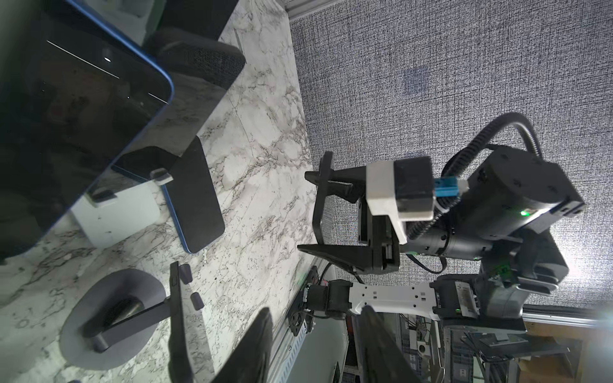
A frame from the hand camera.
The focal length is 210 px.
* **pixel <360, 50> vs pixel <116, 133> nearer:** pixel <116, 133>
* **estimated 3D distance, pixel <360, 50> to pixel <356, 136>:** 24.4 centimeters
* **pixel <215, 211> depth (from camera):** 32.9 centimeters
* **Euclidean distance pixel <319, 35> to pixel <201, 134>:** 57.3 centimeters
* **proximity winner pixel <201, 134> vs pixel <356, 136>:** pixel <201, 134>
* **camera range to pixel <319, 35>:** 69.3 centimeters
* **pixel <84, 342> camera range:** 19.1 centimeters
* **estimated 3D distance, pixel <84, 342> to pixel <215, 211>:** 17.9 centimeters
